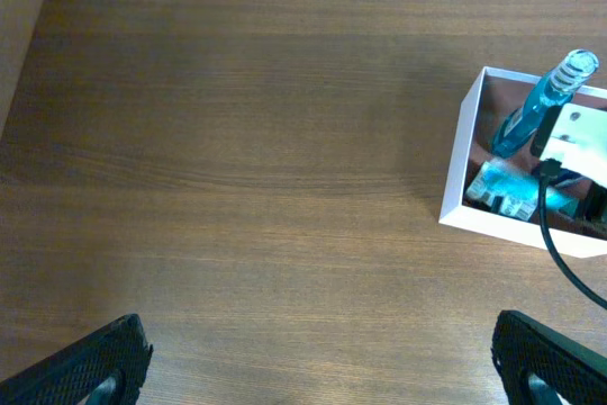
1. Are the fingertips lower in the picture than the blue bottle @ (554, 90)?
Yes.
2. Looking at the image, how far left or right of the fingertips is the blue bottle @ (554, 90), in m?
0.247 metres right, roughly.
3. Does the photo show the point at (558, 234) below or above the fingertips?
The point at (558, 234) appears above the fingertips in the photo.
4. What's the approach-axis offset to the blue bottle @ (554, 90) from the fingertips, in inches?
Still 13.1 inches.
